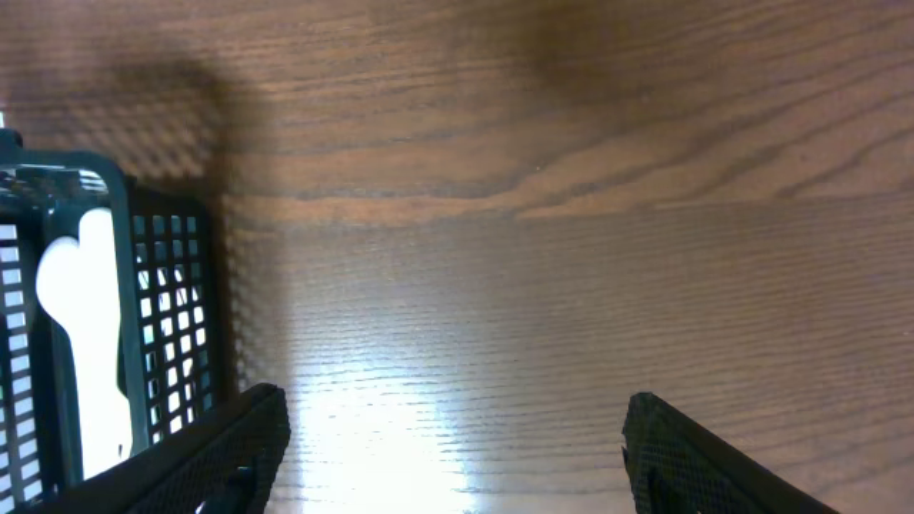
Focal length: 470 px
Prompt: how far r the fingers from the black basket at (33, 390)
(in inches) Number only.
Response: 11.6

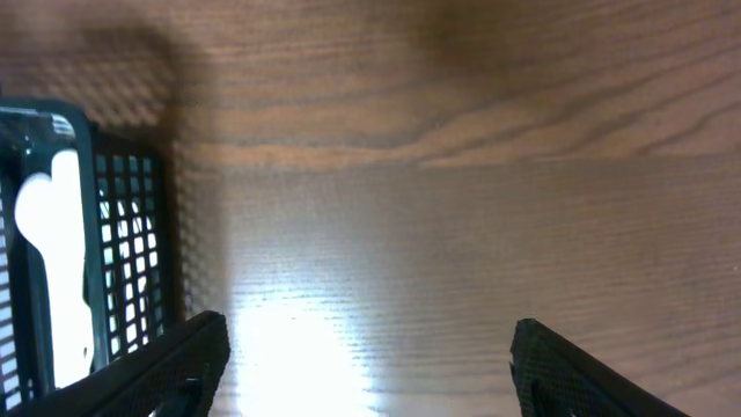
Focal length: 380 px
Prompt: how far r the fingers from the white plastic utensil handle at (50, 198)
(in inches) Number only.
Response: 10.7

